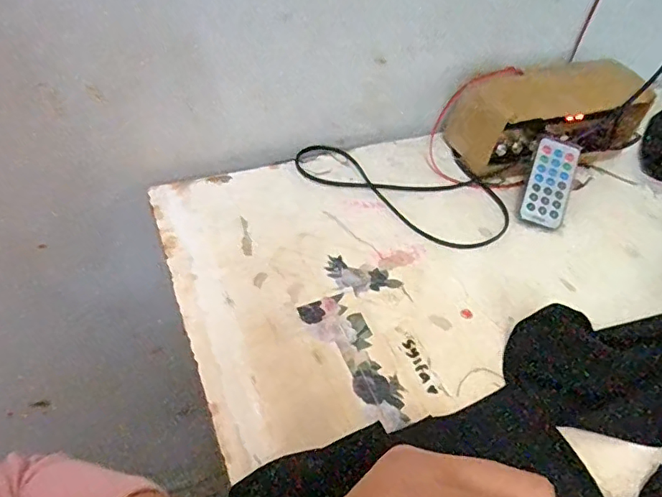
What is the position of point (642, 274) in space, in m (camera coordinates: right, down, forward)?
(0.269, 0.023, 0.455)

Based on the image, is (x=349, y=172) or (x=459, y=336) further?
(x=349, y=172)

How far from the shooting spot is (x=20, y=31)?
12.36 inches

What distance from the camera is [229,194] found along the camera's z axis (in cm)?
47.5

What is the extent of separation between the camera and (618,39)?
571 mm

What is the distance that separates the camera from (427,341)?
40.0 centimetres

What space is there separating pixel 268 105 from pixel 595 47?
368mm

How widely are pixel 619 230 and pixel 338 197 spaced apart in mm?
264

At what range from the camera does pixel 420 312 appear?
416mm

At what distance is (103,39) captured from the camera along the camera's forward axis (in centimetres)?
36.1

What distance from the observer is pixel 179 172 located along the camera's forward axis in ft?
1.634

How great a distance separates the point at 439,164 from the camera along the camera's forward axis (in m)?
0.526

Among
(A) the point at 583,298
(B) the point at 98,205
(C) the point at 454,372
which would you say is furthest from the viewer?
(B) the point at 98,205

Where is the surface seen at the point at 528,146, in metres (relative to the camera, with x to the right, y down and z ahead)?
(0.195, -0.101, 0.523)

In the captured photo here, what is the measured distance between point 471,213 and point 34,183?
38.1cm

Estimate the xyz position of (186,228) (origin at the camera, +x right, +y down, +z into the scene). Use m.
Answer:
(-0.121, -0.017, 0.443)

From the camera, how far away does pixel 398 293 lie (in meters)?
0.426

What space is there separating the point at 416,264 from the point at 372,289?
4.9cm

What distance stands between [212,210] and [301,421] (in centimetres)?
20.3

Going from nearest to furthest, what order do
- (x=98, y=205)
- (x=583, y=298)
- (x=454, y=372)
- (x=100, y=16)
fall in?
(x=100, y=16), (x=454, y=372), (x=583, y=298), (x=98, y=205)

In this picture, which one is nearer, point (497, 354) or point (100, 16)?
point (100, 16)

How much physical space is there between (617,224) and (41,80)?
49.5 cm

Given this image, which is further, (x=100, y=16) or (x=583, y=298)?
(x=583, y=298)
